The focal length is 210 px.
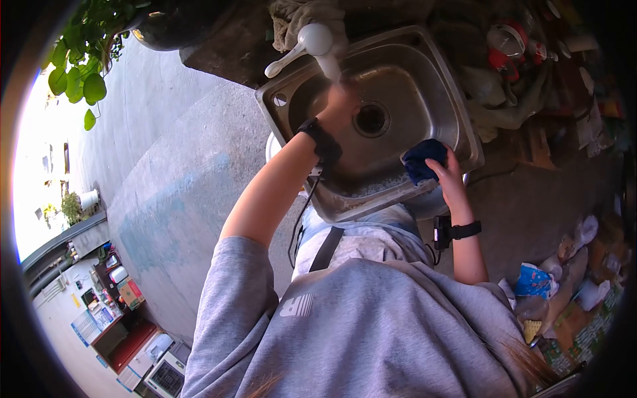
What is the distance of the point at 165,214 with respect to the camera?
171.2 centimetres

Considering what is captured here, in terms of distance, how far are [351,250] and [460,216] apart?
22.1cm

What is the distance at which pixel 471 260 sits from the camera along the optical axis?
0.940 ft

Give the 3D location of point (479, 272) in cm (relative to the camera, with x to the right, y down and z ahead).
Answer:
(27.5, 13.7, 27.5)

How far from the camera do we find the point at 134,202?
1.93 meters

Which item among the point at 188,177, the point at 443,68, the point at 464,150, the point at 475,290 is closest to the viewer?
the point at 475,290

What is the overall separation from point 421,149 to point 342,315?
32.2cm

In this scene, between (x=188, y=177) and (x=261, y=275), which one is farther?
(x=188, y=177)

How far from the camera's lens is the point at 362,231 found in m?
0.48

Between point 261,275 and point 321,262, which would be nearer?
point 261,275

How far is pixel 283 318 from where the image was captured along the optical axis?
0.17m

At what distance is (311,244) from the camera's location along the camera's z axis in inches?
20.35

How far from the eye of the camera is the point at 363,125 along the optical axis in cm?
57.8

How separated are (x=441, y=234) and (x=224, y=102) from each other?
1690 mm

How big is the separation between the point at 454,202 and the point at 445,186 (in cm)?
3.5

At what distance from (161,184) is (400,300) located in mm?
2376

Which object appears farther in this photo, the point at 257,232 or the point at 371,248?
the point at 371,248

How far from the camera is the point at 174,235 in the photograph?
5.742 feet

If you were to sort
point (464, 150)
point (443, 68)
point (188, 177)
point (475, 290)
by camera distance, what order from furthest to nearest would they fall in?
1. point (188, 177)
2. point (464, 150)
3. point (443, 68)
4. point (475, 290)

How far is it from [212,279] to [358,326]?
0.519ft

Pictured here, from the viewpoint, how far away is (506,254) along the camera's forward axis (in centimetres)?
134.8

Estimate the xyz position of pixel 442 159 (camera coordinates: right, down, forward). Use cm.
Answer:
(22.1, -7.2, 34.4)

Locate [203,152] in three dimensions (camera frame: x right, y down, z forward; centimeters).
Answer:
(-103.7, -37.5, 146.9)
